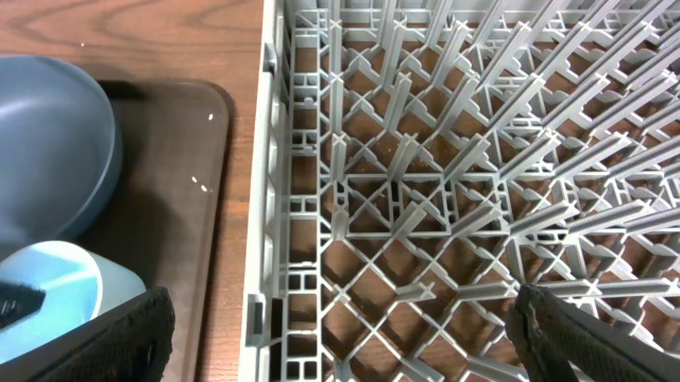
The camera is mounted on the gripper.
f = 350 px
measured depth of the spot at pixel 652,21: 36.2 centimeters
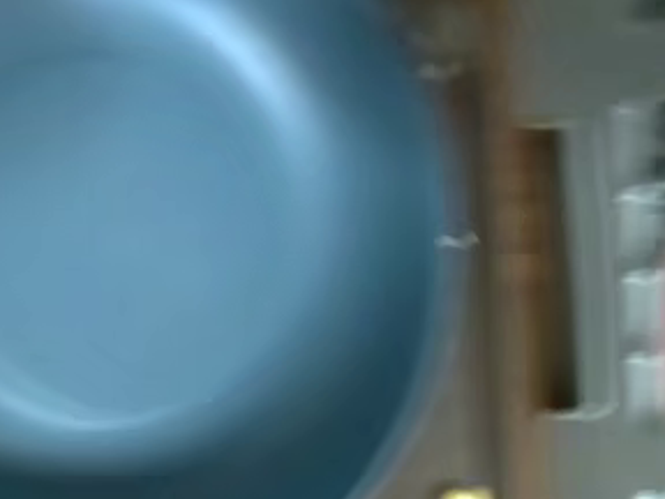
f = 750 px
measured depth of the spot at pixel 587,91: 36.1 centimeters
